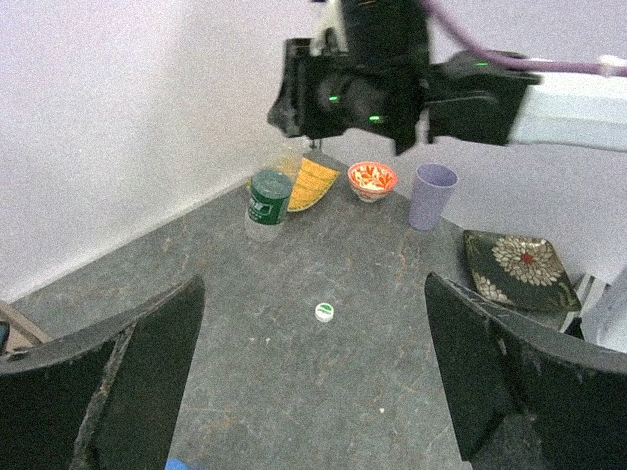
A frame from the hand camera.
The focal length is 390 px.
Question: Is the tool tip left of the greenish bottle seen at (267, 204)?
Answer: nope

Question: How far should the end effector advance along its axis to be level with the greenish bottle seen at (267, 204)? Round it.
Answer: 0.31m or so.

